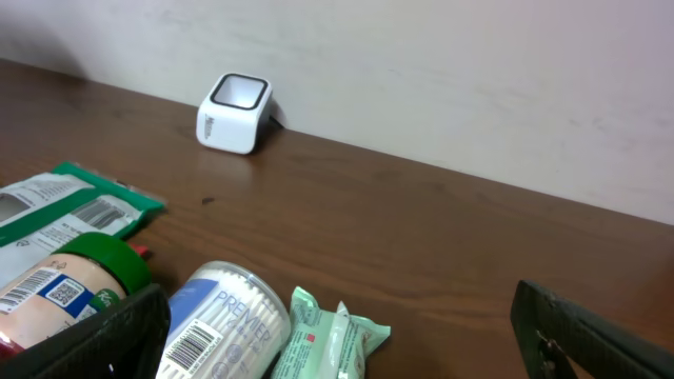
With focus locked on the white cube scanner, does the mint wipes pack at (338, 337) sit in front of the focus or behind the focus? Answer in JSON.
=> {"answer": "in front of the focus"}
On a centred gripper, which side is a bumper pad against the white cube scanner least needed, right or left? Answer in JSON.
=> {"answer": "right"}
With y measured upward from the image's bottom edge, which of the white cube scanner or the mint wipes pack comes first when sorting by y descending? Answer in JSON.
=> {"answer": "the white cube scanner"}
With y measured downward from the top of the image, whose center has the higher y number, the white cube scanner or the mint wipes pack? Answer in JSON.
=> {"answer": "the mint wipes pack"}
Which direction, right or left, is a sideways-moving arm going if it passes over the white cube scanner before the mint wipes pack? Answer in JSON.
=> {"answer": "right"}
